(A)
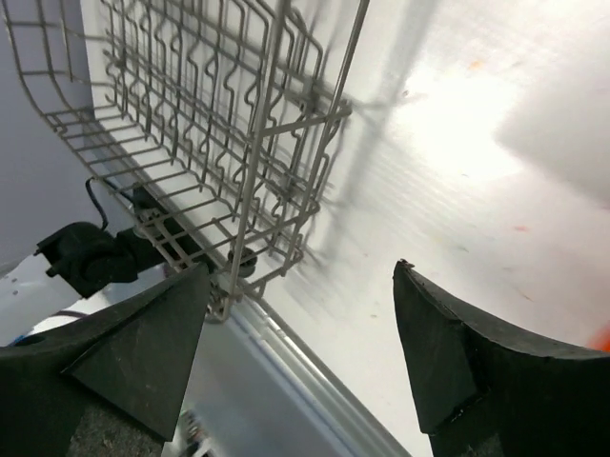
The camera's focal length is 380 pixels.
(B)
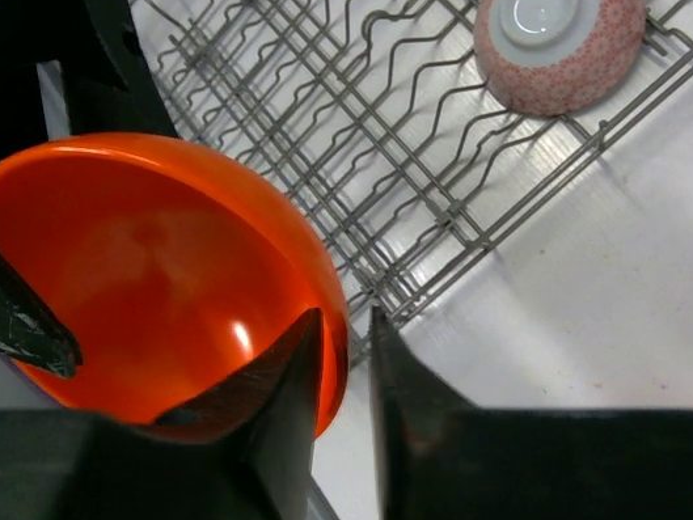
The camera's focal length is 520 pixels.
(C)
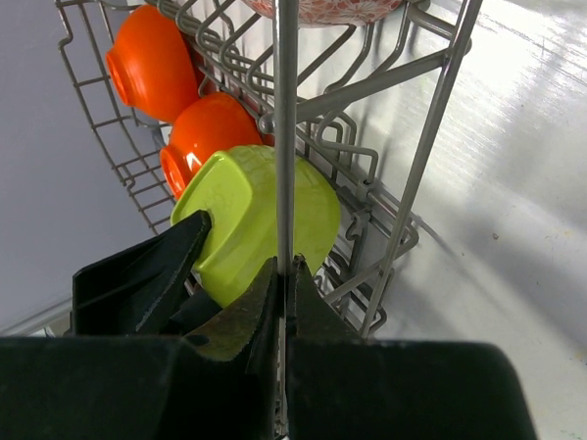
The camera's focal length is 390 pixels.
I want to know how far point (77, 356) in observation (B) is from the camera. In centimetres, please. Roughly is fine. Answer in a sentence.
Seen from the camera, point (77, 356) in observation (B) lies at a depth of 14 centimetres.

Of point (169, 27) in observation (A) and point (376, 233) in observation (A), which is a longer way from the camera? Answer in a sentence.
Of point (169, 27) in observation (A) and point (376, 233) in observation (A), the one with the larger depth is point (169, 27) in observation (A).

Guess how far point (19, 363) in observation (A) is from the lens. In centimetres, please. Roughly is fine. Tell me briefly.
The camera depth at point (19, 363) in observation (A) is 5 centimetres.

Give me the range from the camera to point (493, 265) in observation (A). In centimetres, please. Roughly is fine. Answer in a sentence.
The distance from the camera to point (493, 265) in observation (A) is 23 centimetres.

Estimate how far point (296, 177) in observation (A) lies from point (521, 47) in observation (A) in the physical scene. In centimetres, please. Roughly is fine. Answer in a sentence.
From point (521, 47) in observation (A) to point (296, 177) in observation (A) it is 18 centimetres.

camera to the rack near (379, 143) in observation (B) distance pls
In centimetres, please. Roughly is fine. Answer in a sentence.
The estimated depth of the rack near (379, 143) in observation (B) from the camera is 43 centimetres.

